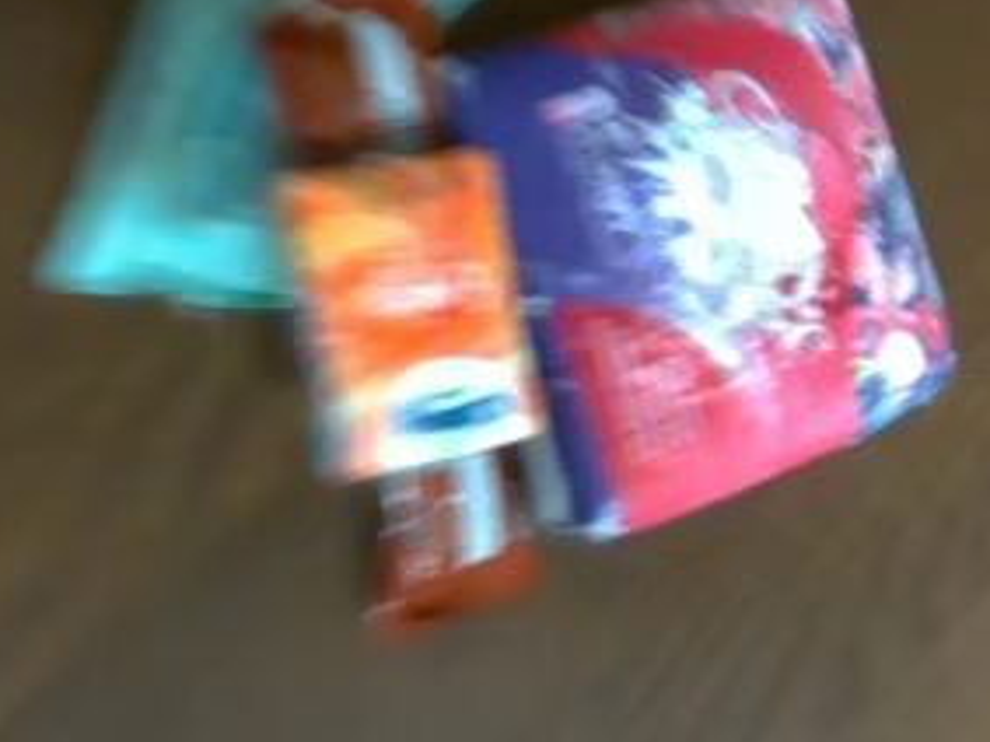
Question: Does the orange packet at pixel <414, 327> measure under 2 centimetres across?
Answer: no

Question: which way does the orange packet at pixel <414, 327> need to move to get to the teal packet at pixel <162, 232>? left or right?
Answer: left

